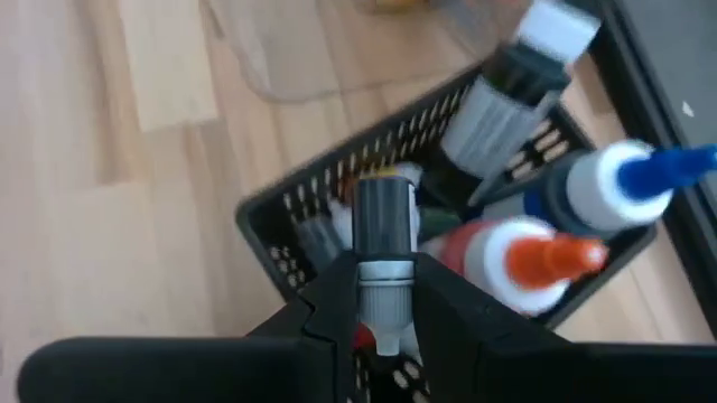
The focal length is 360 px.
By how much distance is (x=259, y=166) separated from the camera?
0.201 meters

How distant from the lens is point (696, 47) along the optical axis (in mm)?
255

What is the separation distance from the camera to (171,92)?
20.3 centimetres

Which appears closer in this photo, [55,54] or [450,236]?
[450,236]

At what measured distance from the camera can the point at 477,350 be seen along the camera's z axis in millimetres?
60

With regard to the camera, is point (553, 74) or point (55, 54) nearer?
point (553, 74)

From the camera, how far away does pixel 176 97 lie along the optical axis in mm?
203

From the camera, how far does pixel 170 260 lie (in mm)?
183

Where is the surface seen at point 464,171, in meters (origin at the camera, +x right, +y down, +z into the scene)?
(0.053, -0.015, 0.177)

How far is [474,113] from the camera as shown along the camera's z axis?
0.536 ft

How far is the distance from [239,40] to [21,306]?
176 millimetres

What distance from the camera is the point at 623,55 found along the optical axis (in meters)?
0.233

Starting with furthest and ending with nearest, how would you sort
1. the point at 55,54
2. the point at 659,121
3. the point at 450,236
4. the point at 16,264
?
the point at 659,121 → the point at 55,54 → the point at 16,264 → the point at 450,236

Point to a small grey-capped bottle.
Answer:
(384,228)

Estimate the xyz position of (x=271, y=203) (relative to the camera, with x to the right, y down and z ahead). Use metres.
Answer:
(-0.034, 0.000, 0.147)

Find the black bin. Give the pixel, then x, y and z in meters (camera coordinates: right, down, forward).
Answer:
[335,224], at (-0.010, 0.010, 0.175)

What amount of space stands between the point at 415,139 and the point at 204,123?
11.6cm

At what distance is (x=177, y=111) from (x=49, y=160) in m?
0.067

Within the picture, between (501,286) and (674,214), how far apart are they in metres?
0.198
